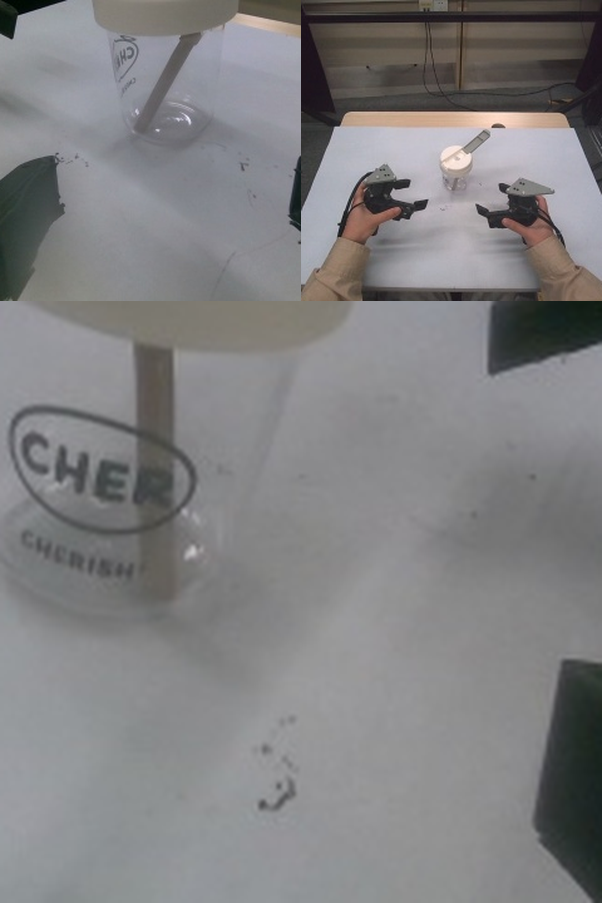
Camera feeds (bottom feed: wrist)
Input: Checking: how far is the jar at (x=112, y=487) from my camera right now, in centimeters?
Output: That's 17.1 centimeters.
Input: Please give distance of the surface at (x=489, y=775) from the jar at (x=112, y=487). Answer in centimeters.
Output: Around 12.1 centimeters, point to point.
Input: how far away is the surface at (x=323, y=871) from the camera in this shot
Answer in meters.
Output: Maybe 0.178 meters.
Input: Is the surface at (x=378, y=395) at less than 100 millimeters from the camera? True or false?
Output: false
